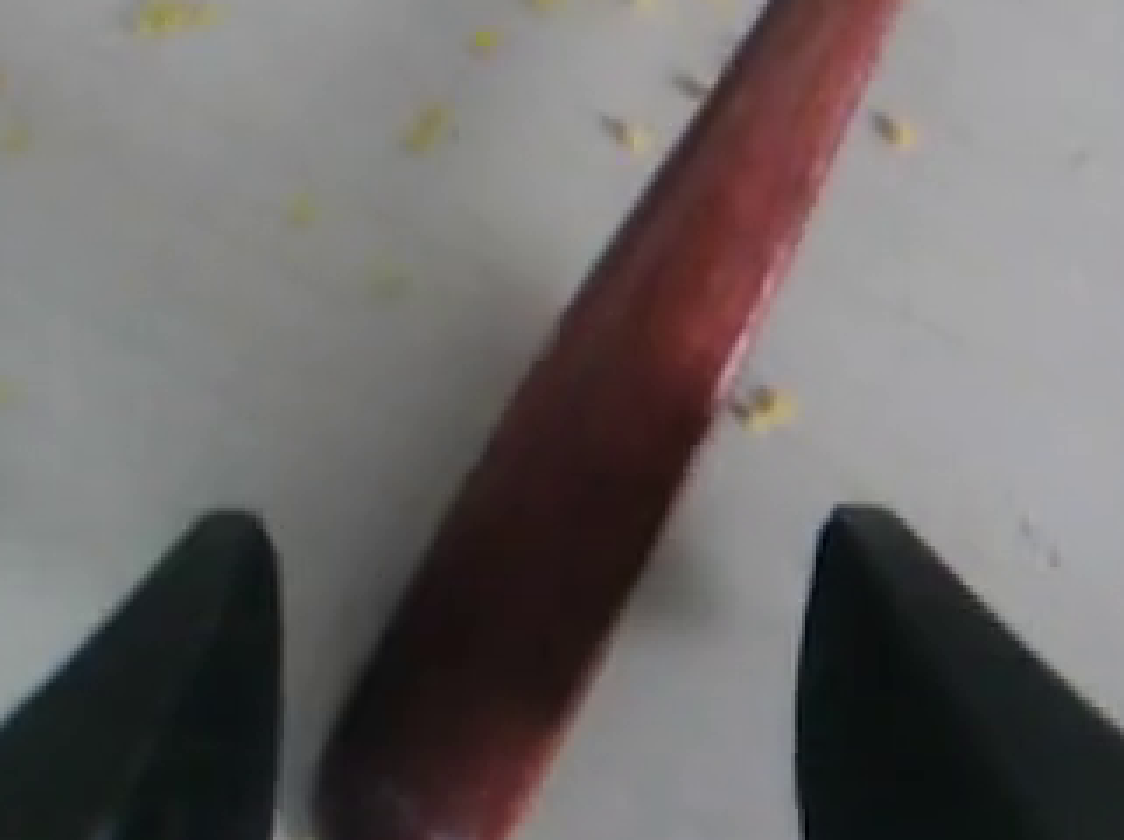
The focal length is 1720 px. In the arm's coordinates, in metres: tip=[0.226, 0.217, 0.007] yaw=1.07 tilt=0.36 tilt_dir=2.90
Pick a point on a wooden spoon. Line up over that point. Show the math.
Wooden spoon: at (456, 719)
Where the gripper would land: (553, 604)
Gap right in the image ≈ -0.007 m
Gap up in the image ≈ -0.010 m
Image right, in the arm's axes = (cos(yaw), sin(yaw)) = (cos(1.07), sin(1.07)) = (0.480, 0.877)
Image up, in the arm's axes = (-sin(yaw), cos(yaw)) = (-0.877, 0.480)
Move = gap right · image right + gap up · image up = -0.007 · (0.480, 0.877) + (-0.010) · (-0.877, 0.480) = (0.005, -0.011) m
New position = tip + move = (0.226, 0.217) + (0.005, -0.011) = (0.231, 0.206) m
Distance to move = √(0.005² + (-0.011)²) = 0.012 m
Lined up already (within 0.02 m)? 0.012 < 0.02, so yes
